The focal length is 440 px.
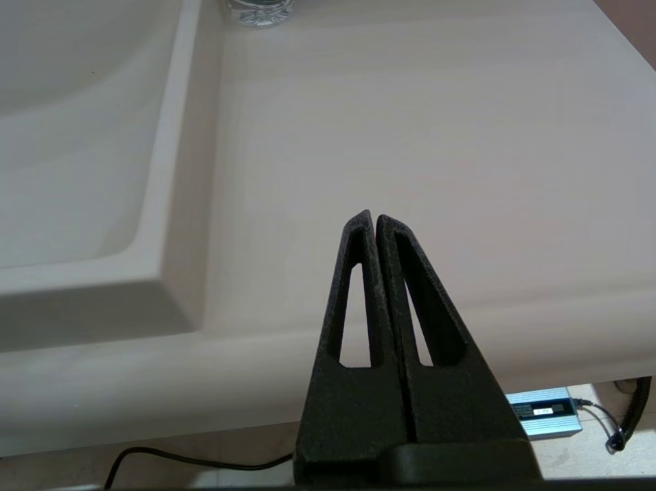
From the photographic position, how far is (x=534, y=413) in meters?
0.959

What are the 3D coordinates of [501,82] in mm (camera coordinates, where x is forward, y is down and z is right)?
(373, -140, 149)

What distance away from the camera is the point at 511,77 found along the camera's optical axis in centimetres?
37.7

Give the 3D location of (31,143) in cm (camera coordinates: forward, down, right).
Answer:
(42.2, -9.5, -27.6)

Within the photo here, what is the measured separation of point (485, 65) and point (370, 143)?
5.76 inches

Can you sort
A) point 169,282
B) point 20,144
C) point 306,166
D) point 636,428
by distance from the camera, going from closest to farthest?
point 169,282, point 306,166, point 20,144, point 636,428

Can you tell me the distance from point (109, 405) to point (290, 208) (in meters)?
0.157

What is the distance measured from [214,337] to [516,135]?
0.263 metres

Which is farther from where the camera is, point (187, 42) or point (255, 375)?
point (187, 42)

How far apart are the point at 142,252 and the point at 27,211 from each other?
215mm

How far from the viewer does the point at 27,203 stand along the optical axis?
375mm

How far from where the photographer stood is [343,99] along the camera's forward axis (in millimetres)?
370

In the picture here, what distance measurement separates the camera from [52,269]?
0.216 meters

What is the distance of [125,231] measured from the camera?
335 millimetres

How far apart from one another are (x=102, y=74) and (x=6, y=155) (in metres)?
0.116

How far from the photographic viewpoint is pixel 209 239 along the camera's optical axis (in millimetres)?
292

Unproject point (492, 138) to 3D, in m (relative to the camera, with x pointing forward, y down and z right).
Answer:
(0.334, -0.082, 0.126)

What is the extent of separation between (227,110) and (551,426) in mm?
968

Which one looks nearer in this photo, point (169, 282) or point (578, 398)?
point (169, 282)

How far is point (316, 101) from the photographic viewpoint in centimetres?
37.0

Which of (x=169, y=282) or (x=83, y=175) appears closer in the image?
(x=169, y=282)

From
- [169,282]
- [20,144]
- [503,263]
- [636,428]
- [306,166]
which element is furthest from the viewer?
[636,428]

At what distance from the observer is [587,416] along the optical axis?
974 mm
